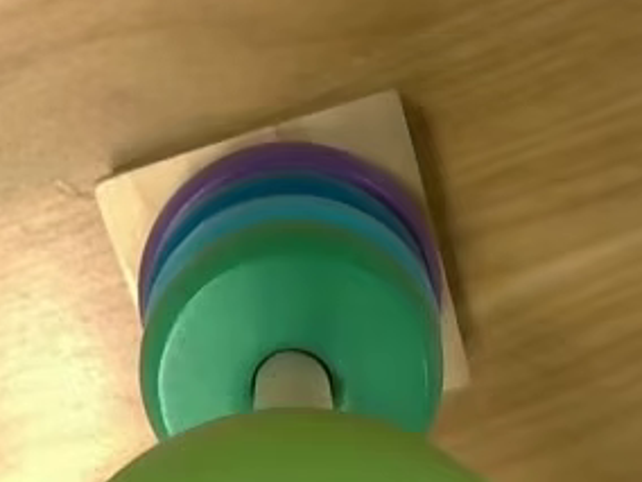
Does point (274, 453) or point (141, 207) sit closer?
point (274, 453)

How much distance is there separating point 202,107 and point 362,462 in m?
0.18

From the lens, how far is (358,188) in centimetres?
20.8

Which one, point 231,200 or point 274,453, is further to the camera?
point 231,200

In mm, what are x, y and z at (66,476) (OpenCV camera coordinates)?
(-80, 73, 267)

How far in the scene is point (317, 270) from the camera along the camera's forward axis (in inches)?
6.54

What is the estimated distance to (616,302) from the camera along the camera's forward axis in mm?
267

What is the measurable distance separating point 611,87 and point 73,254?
15.9 cm

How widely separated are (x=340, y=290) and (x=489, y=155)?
0.348 ft

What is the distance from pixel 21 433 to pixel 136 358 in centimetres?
4.4

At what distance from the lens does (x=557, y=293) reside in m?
0.27

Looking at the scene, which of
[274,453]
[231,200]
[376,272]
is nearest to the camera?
[274,453]

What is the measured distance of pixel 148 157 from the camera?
0.25m

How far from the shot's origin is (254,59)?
24.9 cm

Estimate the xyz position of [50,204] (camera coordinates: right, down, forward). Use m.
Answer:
(-0.077, -0.010, 0.253)

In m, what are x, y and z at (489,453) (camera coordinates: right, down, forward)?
(0.053, 0.067, 0.274)

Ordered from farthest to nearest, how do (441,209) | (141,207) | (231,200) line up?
1. (441,209)
2. (141,207)
3. (231,200)

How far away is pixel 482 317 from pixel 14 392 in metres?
0.14

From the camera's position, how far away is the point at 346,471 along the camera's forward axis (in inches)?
3.12

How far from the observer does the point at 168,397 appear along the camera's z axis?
16.6cm

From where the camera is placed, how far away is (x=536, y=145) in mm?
258

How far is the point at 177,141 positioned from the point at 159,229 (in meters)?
0.05

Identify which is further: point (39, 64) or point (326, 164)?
point (39, 64)
